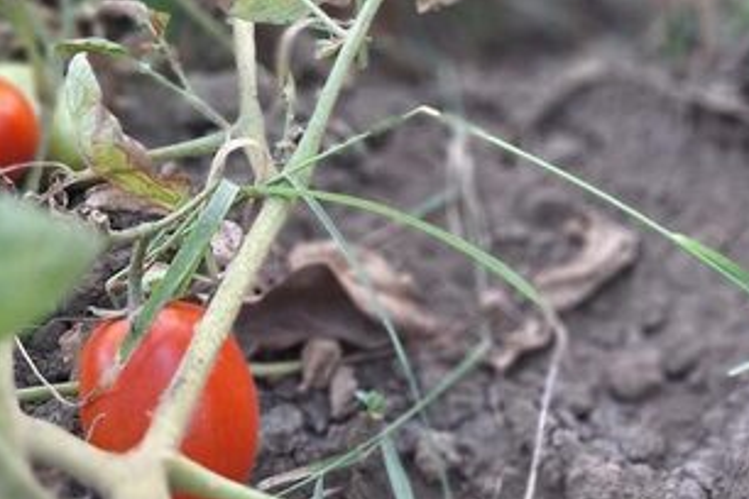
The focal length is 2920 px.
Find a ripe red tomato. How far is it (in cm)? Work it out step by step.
Location: (148, 385)
Opposite edges: (89, 338), (255, 461)
Size in the image = √((255 − 89)² + (461 − 338)²) = 207 px
Physical size ≈ 5.4 cm
Depth = focal length × physical size ÷ size in the image = 2920 × 5.4 ÷ 207 = 76.2 cm
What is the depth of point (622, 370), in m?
0.936
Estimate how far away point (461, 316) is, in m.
0.963
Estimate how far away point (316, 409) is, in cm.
89.6
